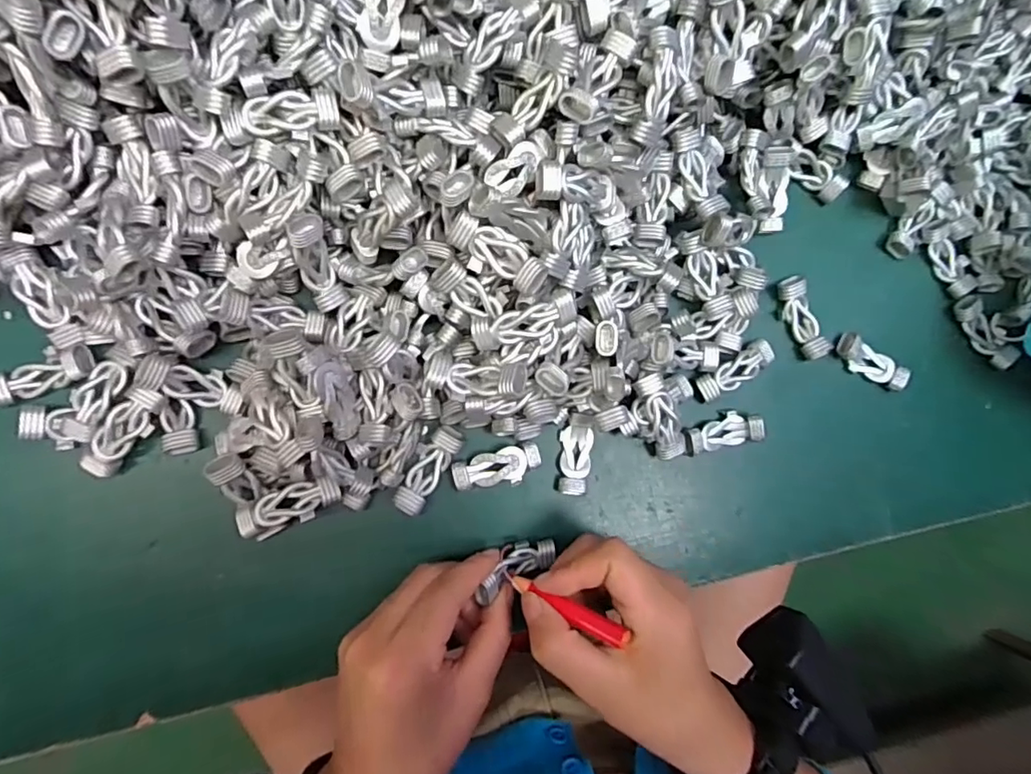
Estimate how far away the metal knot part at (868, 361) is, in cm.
30.7
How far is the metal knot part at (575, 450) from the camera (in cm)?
28.3
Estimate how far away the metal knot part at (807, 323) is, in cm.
30.2
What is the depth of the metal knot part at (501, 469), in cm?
27.8
